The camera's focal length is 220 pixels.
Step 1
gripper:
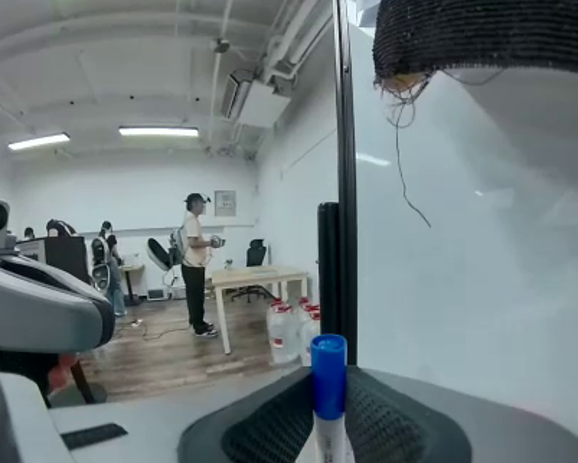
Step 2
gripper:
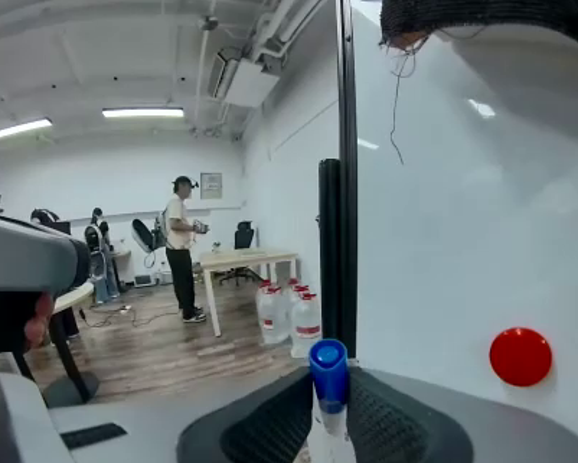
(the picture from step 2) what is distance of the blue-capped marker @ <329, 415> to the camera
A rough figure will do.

0.1 m.

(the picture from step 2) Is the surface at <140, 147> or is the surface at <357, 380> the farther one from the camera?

The surface at <140, 147>.

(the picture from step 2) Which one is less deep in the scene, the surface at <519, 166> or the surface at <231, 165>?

The surface at <519, 166>.

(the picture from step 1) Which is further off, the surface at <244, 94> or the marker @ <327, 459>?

The surface at <244, 94>.

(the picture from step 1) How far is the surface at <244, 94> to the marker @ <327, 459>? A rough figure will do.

3.2 m.

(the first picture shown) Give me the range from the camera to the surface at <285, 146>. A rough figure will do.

3.2 m.

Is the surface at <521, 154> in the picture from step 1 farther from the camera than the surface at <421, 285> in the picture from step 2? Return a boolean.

False

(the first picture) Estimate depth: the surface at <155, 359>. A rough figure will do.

2.0 m.

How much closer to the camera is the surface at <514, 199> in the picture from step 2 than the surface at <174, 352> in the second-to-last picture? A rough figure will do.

2.1 m.

